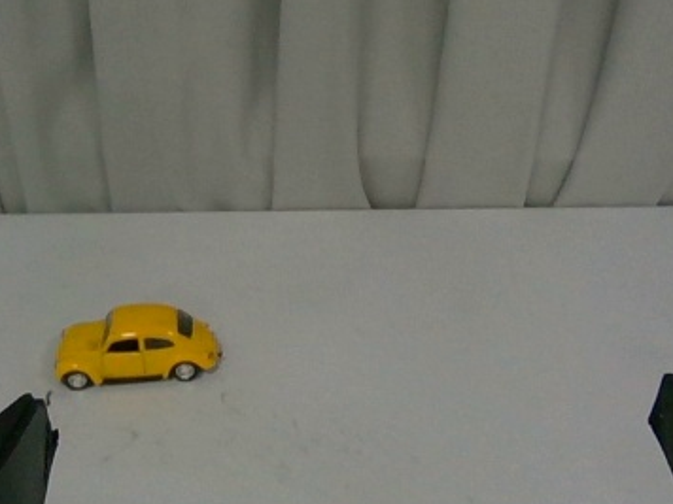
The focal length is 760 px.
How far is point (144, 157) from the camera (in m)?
0.575
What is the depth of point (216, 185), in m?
0.594
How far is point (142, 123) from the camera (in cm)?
56.1
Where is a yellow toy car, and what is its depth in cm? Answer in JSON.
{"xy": [142, 340], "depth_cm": 44.9}
